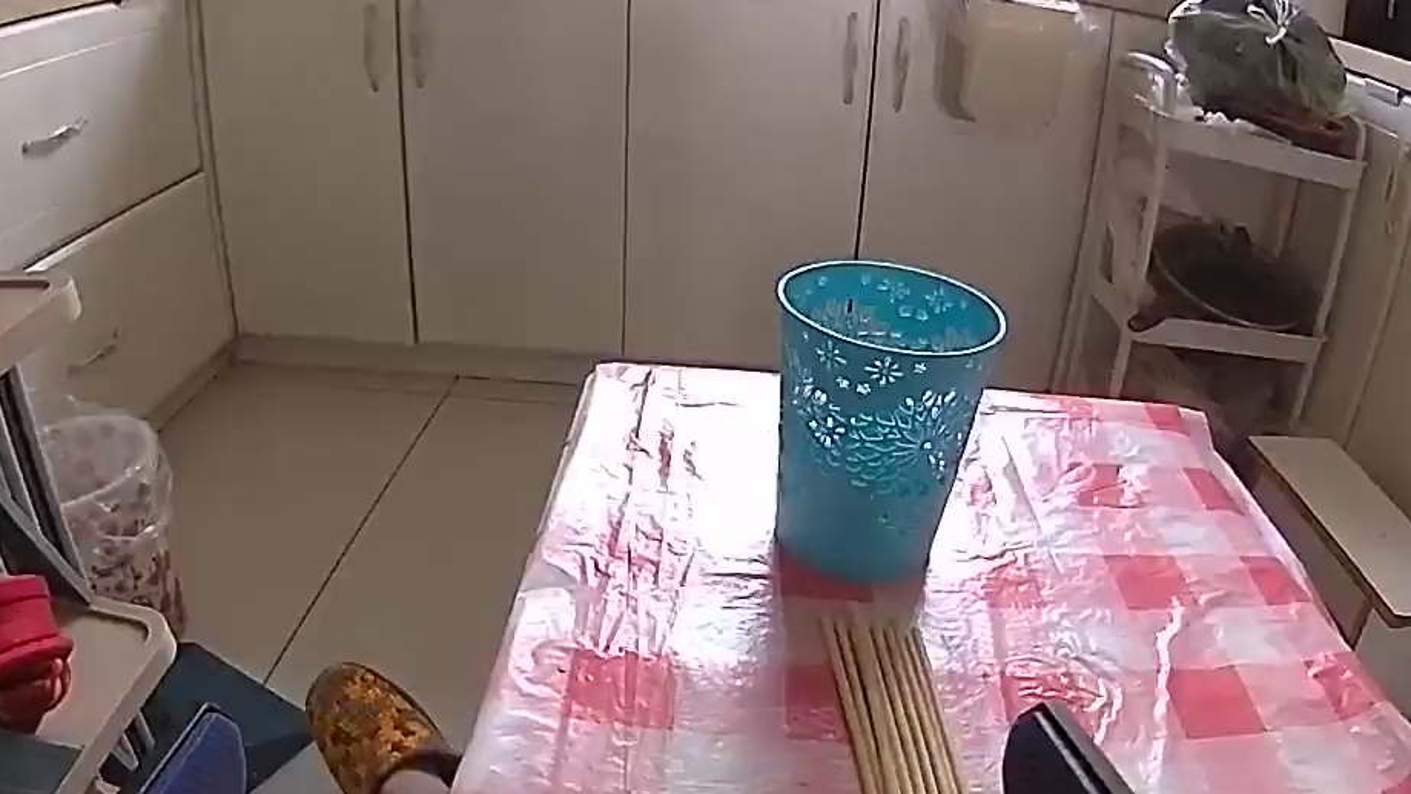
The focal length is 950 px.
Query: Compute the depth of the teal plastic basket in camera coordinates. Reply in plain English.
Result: Along the camera's viewing axis, the teal plastic basket is 46.9cm out.
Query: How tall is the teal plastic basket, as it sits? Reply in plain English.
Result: The teal plastic basket stands 15.3cm high.
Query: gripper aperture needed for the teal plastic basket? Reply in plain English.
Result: A gripper closing on the teal plastic basket needs an opening of about 10.7cm.
